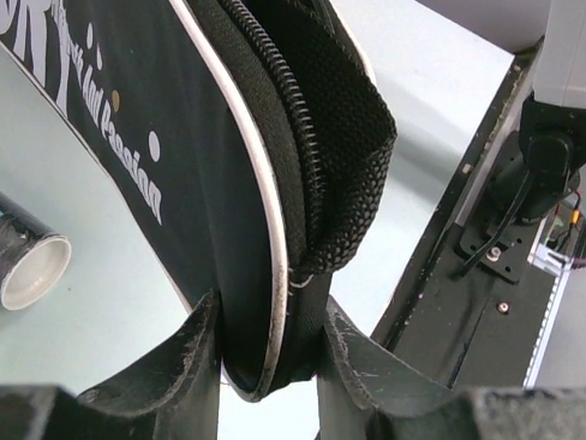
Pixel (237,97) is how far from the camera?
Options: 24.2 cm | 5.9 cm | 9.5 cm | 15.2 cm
9.5 cm
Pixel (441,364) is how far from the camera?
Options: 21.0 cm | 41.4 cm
41.4 cm
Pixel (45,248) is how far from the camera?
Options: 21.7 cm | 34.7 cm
34.7 cm
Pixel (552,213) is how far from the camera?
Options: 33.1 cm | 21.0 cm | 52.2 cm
52.2 cm
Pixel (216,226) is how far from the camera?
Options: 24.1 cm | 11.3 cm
11.3 cm
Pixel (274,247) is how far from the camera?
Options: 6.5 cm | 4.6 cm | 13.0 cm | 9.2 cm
9.2 cm
